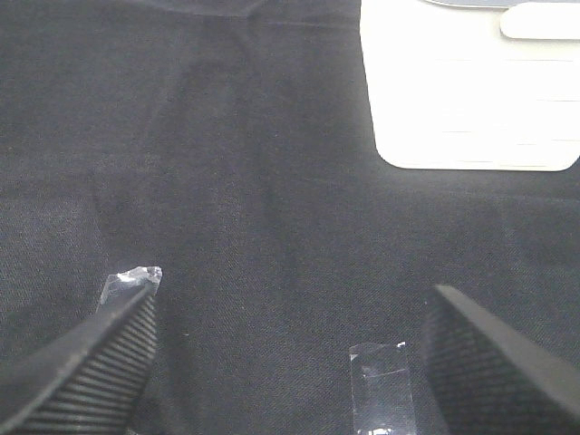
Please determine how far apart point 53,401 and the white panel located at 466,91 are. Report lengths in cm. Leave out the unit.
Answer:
43.3
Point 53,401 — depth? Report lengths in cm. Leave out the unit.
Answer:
7.0
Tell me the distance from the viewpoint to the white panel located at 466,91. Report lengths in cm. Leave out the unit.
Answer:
42.9
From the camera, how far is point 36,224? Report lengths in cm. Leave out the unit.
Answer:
43.2
